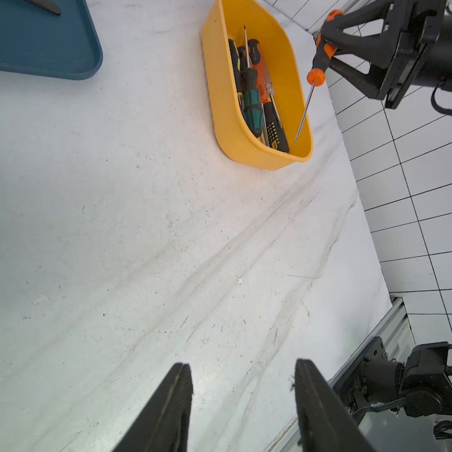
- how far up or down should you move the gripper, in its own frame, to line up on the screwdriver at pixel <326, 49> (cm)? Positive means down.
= -12.1
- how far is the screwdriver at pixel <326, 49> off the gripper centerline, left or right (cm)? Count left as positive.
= -8.9
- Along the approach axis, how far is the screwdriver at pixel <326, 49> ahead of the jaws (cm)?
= 23.7
